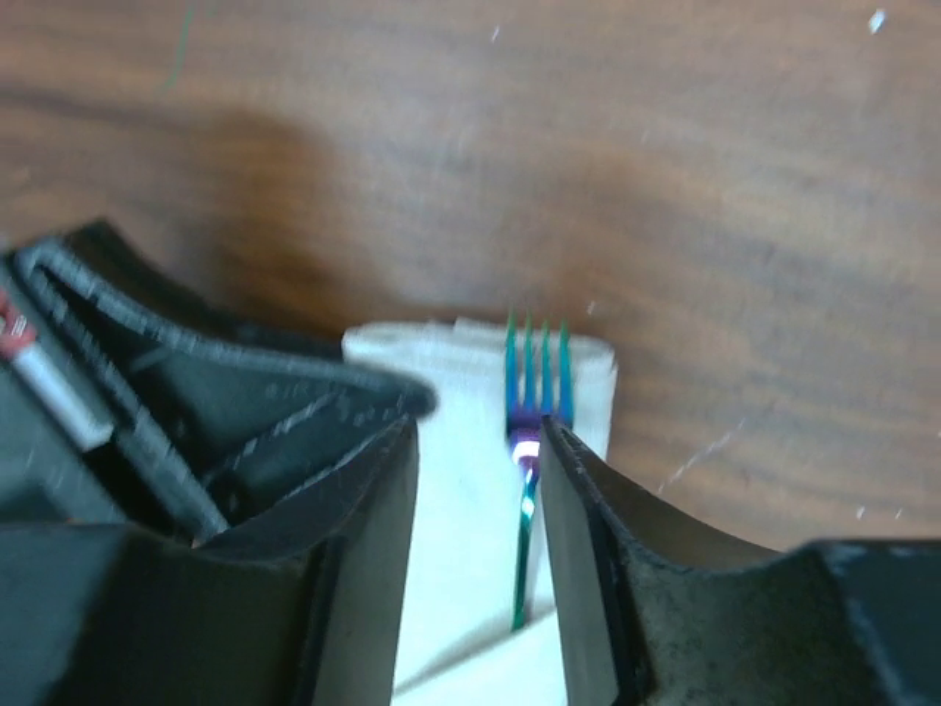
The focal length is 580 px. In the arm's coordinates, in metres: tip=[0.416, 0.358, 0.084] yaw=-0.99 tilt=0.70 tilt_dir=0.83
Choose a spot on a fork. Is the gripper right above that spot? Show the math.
Fork: pixel (524, 415)
Where the gripper would land: (505, 390)
Error right in the image ~ 0.007 m
Error up in the image ~ -0.008 m
Image right, in the arm's axes = (cos(yaw), sin(yaw)) = (cos(-0.99), sin(-0.99)) = (0.549, -0.836)
Image up, in the arm's axes = (-sin(yaw), cos(yaw)) = (0.836, 0.549)
Move = error right * image right + error up * image up = 0.007 * (0.549, -0.836) + (-0.008) * (0.836, 0.549) = (-0.003, -0.010) m
Goal = tip + move = (0.416, 0.358) + (-0.003, -0.010) = (0.413, 0.348) m
Length of the move = sqrt((-0.003)**2 + (-0.010)**2) = 0.010 m
Lined up (within 0.02 m)? 0.010 < 0.02, so yes
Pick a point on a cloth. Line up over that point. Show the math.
Cloth: pixel (459, 650)
Where the gripper would land: (505, 390)
Error right in the image ~ -0.020 m
Error up in the image ~ -0.110 m
Image right, in the arm's axes = (cos(yaw), sin(yaw)) = (cos(-0.99), sin(-0.99)) = (0.549, -0.836)
Image up, in the arm's axes = (-sin(yaw), cos(yaw)) = (0.836, 0.549)
Move = error right * image right + error up * image up = -0.020 * (0.549, -0.836) + (-0.110) * (0.836, 0.549) = (-0.103, -0.044) m
Goal = tip + move = (0.416, 0.358) + (-0.103, -0.044) = (0.313, 0.314) m
Length of the move = sqrt((-0.103)**2 + (-0.044)**2) = 0.112 m
Lined up before the move (within 0.02 m)? 0.112 >= 0.02, so no
